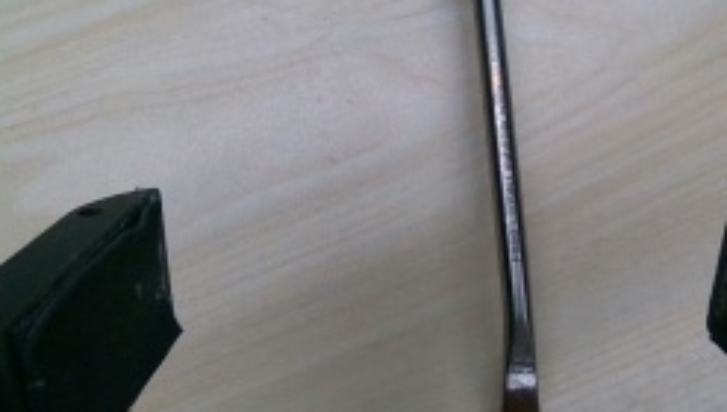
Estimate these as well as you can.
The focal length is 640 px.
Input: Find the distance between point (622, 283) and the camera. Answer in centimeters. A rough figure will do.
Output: It's 16 centimeters away.
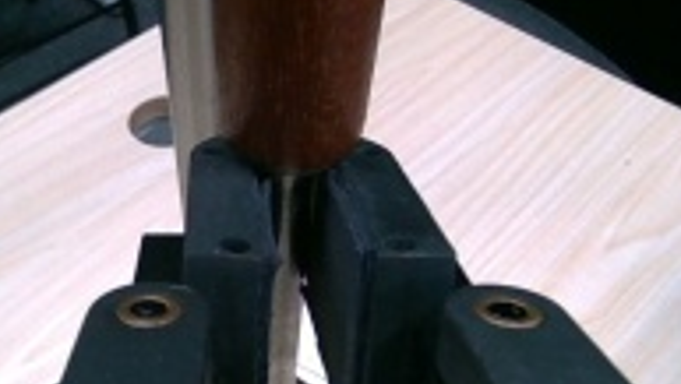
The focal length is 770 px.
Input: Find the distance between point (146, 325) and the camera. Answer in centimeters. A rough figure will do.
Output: It's 7 centimeters away.
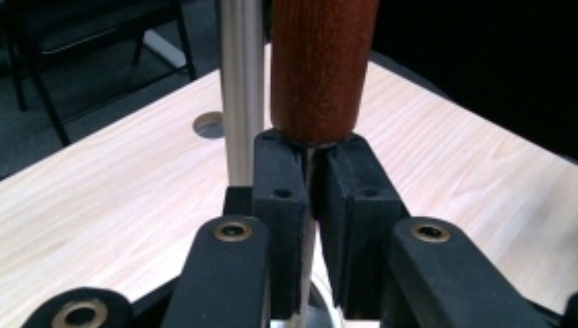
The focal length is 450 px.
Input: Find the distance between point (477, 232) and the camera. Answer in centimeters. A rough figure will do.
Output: It's 44 centimeters away.
